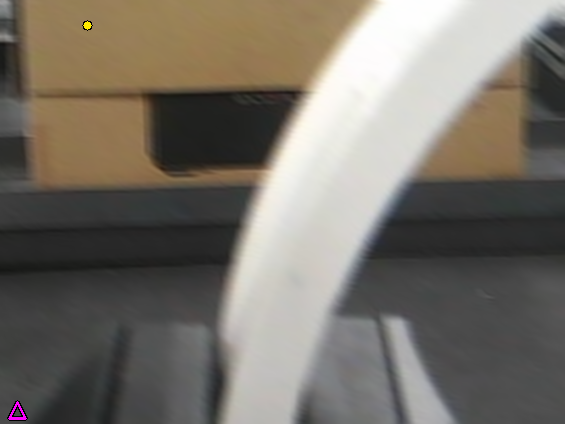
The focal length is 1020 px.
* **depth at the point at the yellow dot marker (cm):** 92
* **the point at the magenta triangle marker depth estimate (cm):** 76
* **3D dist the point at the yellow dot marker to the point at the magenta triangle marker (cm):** 35
